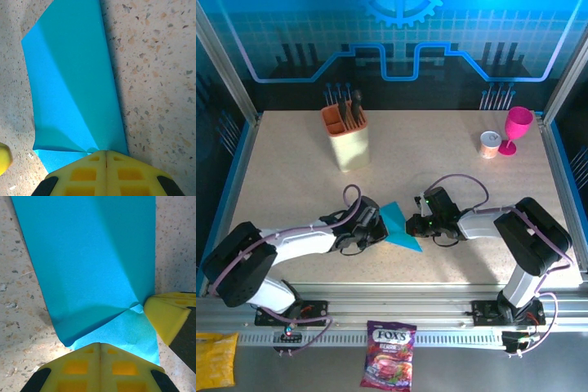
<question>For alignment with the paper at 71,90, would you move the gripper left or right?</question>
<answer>Pretty sure it's left.</answer>
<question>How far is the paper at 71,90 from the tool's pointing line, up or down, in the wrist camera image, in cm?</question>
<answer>2.8 cm up.</answer>
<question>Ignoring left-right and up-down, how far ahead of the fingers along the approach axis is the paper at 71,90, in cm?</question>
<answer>It's 3.6 cm.</answer>
